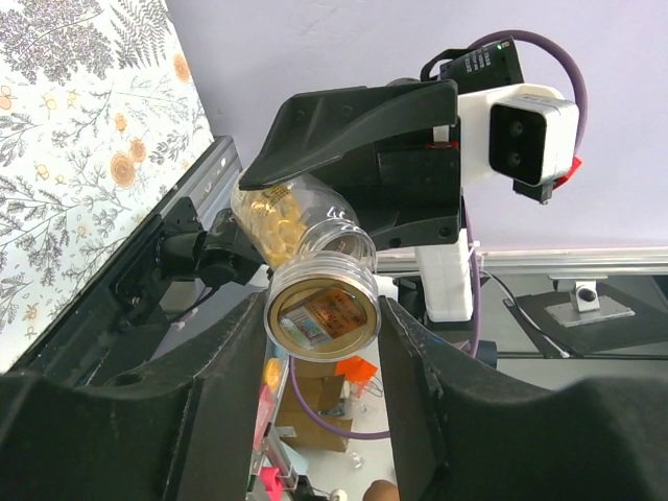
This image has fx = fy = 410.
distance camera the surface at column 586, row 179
about 69.0cm
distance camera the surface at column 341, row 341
about 14.0cm
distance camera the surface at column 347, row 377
about 234.5cm
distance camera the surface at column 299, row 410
about 217.3cm
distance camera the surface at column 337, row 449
about 220.7cm
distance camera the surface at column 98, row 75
about 44.5cm
